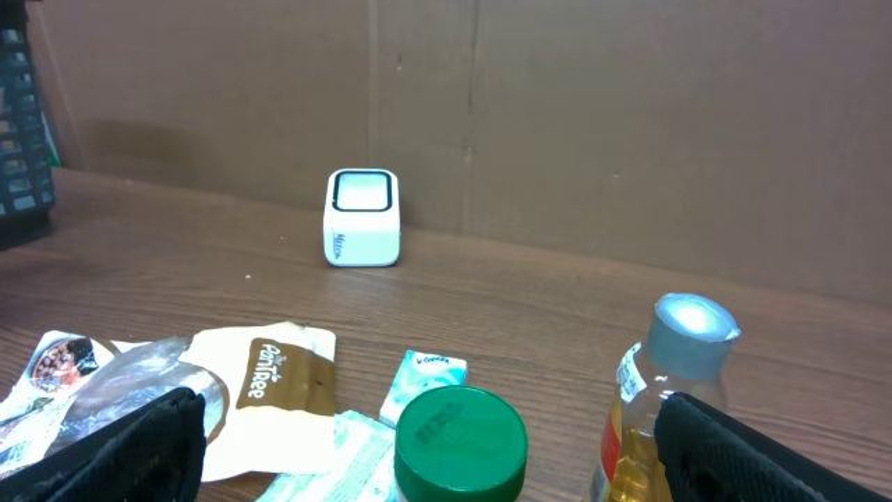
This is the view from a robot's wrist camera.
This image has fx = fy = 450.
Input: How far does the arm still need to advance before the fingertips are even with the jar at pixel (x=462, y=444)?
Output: 0.085 m ahead.
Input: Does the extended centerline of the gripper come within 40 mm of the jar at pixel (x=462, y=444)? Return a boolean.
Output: False
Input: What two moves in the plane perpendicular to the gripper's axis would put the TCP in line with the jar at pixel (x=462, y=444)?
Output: It's 0.009 m to the right and 0.102 m down.
